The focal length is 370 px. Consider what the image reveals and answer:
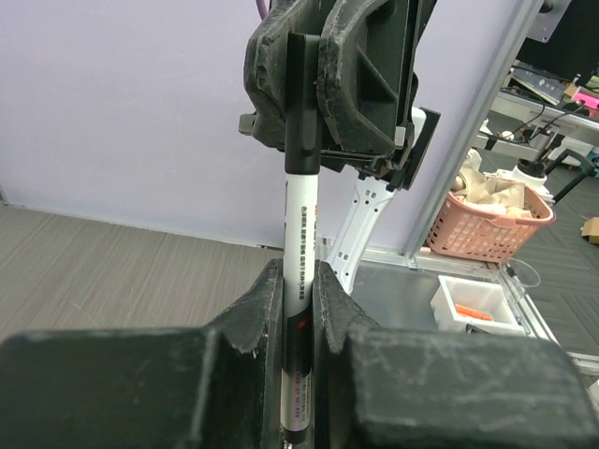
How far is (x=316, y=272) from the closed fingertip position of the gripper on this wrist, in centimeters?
2.6

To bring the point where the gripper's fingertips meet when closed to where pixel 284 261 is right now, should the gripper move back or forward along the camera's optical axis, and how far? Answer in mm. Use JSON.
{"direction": "back", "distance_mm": 27}

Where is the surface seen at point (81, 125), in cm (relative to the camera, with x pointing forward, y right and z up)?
(75.9, -45.6, 20.9)

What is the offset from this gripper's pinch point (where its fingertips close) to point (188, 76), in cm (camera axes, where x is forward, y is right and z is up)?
(54.7, -21.1, 30.3)

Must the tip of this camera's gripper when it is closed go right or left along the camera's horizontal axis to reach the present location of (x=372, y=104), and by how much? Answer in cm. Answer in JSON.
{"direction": "right", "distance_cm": 3.2}

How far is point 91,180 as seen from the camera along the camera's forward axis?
836 mm

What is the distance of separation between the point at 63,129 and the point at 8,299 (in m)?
0.357

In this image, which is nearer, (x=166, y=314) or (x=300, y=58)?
(x=300, y=58)

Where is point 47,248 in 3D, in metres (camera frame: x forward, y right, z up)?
(0.752, -0.523, -0.047)

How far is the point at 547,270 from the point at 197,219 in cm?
249.7

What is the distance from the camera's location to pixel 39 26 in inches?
25.61

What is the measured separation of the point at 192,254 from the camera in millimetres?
816

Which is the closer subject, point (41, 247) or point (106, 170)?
point (41, 247)

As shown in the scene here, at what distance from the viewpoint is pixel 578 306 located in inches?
87.09

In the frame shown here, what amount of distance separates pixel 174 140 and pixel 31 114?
0.292 metres

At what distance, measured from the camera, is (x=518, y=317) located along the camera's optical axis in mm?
831

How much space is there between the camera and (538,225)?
2.955 feet

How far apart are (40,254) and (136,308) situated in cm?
24.6

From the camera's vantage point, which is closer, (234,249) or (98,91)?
(98,91)

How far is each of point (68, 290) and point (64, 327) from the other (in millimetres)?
86

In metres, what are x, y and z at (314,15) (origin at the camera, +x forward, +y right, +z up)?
(0.126, 0.005, 0.073)

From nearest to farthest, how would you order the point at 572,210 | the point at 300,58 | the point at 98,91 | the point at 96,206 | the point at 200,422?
1. the point at 200,422
2. the point at 300,58
3. the point at 98,91
4. the point at 96,206
5. the point at 572,210

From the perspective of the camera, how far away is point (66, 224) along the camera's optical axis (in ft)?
2.679

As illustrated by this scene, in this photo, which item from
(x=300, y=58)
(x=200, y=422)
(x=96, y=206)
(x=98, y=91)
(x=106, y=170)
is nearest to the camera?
(x=200, y=422)

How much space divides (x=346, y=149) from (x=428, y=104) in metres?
0.660

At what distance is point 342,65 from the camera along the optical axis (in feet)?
0.332

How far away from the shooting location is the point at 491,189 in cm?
99.5
